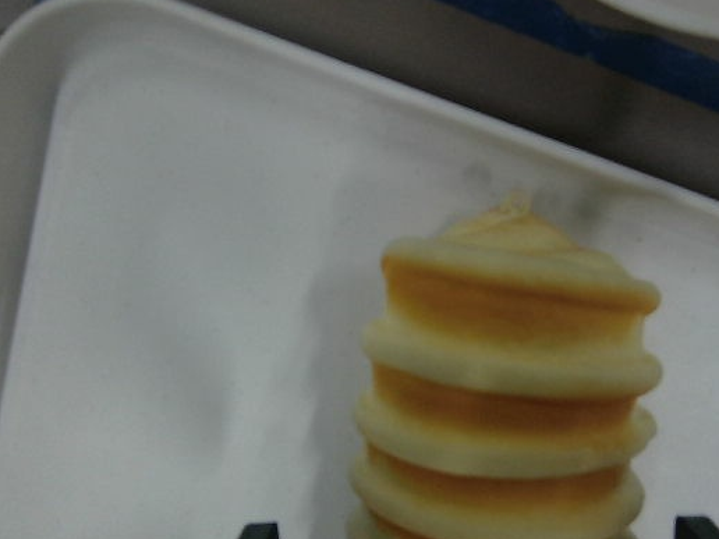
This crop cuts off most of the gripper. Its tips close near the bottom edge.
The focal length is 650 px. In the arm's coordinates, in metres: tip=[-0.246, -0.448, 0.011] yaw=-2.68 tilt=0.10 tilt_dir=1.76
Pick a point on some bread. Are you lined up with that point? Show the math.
Bread: pixel (506, 442)
Spot straight below the gripper: (472, 534)
Error right in the image ~ 0.005 m
Error up in the image ~ 0.040 m
Image right, in the arm's axes = (cos(yaw), sin(yaw)) = (cos(-2.68), sin(-2.68)) = (-0.895, -0.445)
Image up, in the arm's axes = (-sin(yaw), cos(yaw)) = (0.445, -0.895)
Move = error right * image right + error up * image up = 0.005 * (-0.895, -0.445) + 0.040 * (0.445, -0.895) = (0.013, -0.038) m
New position = tip + move = (-0.246, -0.448) + (0.013, -0.038) = (-0.233, -0.486) m
Distance to move = sqrt(0.013**2 + (-0.038)**2) = 0.040 m
Lined up (within 0.02 m)? 0.040 >= 0.02, so no
